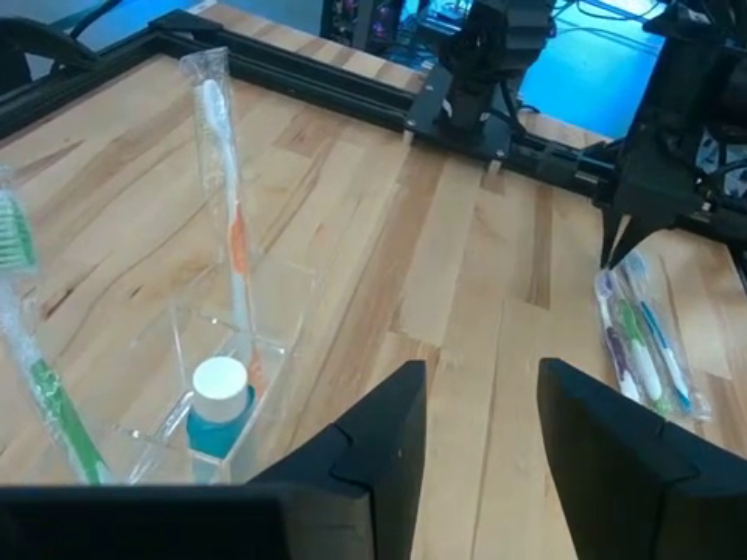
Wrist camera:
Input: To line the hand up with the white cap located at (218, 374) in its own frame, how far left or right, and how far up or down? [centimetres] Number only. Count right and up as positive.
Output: -10.9, -5.7
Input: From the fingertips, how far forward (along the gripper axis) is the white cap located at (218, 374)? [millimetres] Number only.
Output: 98
